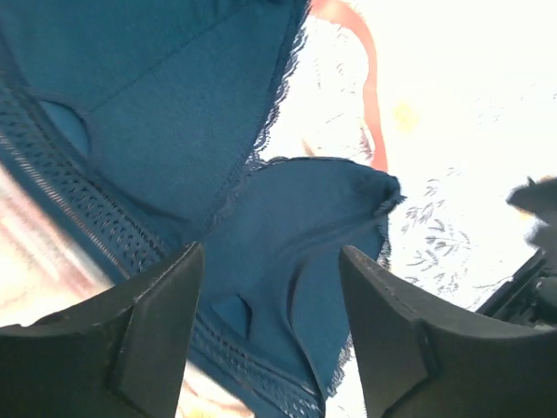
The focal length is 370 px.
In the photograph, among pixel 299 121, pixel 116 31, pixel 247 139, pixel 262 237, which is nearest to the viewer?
pixel 116 31

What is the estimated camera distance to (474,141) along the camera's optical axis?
1.160 feet

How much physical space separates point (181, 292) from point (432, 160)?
278 mm

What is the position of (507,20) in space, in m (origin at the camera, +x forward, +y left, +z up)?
(0.353, -0.221, 0.182)

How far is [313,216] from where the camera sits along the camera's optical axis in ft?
0.749

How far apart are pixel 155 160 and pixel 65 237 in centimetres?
7.1

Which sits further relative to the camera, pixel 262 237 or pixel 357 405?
pixel 357 405

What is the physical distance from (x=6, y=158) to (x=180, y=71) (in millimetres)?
87

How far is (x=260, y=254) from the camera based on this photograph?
0.720 feet

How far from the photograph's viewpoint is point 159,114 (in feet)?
0.578

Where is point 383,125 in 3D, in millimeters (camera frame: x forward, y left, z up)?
(296, -85, 67)

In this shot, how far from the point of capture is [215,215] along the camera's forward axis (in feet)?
0.648

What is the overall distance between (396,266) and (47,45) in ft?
0.958

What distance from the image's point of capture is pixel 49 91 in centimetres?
15.5

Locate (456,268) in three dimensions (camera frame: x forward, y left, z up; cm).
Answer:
(36.7, -17.9, -5.9)

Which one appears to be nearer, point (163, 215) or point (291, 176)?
point (163, 215)

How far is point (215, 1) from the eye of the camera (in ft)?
0.587

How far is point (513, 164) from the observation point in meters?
0.391

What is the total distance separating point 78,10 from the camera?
0.152 m

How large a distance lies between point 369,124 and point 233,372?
0.203 metres

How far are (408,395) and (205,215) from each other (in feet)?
0.447

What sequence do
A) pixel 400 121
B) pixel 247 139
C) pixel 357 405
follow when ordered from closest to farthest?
pixel 247 139 < pixel 400 121 < pixel 357 405

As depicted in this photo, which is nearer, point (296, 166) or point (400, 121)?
point (296, 166)
